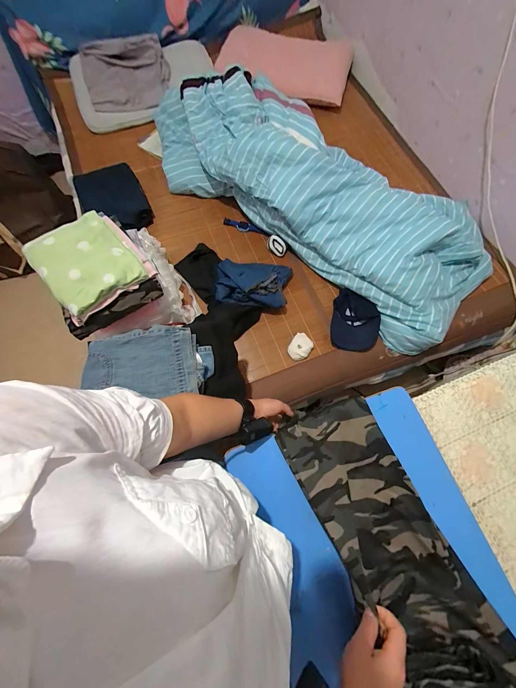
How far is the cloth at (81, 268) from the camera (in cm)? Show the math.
Opposite edges: (56, 228), (111, 303)
Actual size ≈ 25.4 cm
Size in pixels = √((111 − 56)² + (303 − 228)²) = 93 px
Focal length ≈ 260 px
Depth = focal length × actual size / size in pixels = 260 × 25.4 / 93 = 71.0 cm
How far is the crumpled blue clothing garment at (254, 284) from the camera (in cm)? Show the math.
Opposite edges: (216, 269), (291, 278)
Actual size ≈ 27.7 cm
Size in pixels = √((291 − 216)² + (278 − 269)²) = 76 px
Depth = focal length × actual size / size in pixels = 260 × 27.7 / 76 = 94.8 cm
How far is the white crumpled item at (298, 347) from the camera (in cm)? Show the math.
Opposite edges: (308, 336), (292, 360)
Actual size ≈ 9.9 cm
Size in pixels = √((308 − 292)² + (360 − 336)²) = 29 px
Depth = focal length × actual size / size in pixels = 260 × 9.9 / 29 = 88.8 cm
